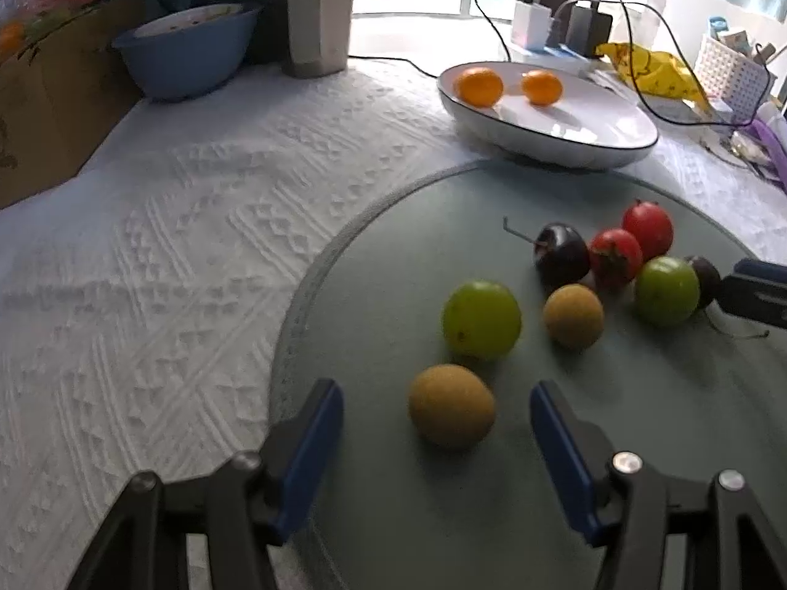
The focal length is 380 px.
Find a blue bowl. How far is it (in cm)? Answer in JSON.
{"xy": [183, 53], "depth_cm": 23.0}
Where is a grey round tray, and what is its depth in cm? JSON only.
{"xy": [451, 564], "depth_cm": 9.5}
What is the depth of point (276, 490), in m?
0.07
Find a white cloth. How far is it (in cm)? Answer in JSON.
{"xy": [125, 309], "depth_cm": 13.8}
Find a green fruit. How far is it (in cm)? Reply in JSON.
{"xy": [481, 314], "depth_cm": 12.7}
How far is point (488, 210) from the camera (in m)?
0.20
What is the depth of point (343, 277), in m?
0.16
